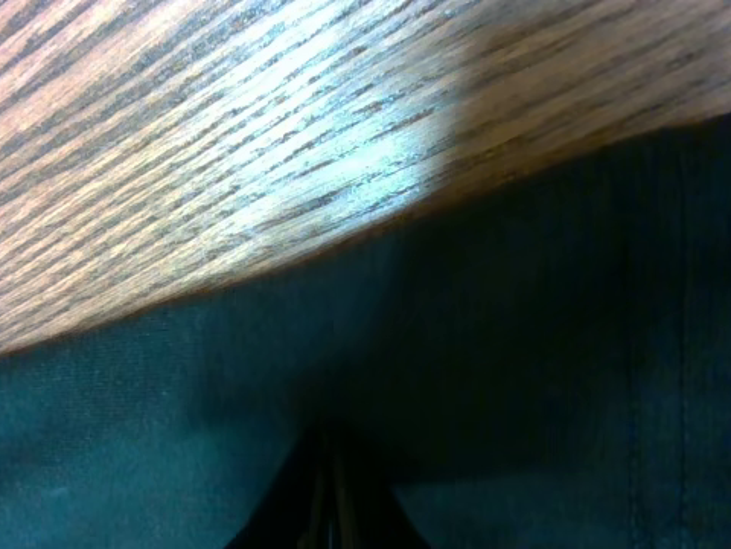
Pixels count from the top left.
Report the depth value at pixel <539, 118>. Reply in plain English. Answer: 7.4 cm.
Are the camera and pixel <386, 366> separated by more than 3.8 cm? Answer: Yes.
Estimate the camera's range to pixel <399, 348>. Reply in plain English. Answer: The depth is 8.9 cm.
